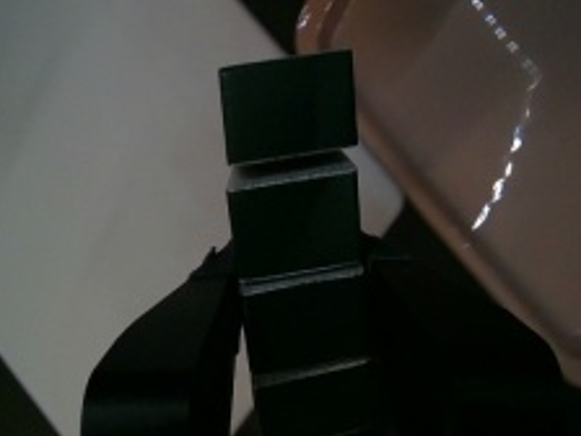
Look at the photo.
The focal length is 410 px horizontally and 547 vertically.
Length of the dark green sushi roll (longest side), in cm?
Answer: It's about 3.4cm long.
